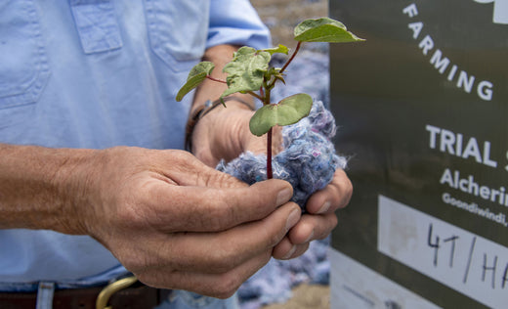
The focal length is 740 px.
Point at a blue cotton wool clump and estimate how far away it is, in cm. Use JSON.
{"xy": [296, 156], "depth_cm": 70.6}
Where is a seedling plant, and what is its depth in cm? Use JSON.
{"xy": [270, 76], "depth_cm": 62.4}
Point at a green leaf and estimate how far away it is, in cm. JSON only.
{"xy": [323, 31], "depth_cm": 60.2}
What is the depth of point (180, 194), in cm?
66.0
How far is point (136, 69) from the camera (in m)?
0.878
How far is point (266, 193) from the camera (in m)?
0.666
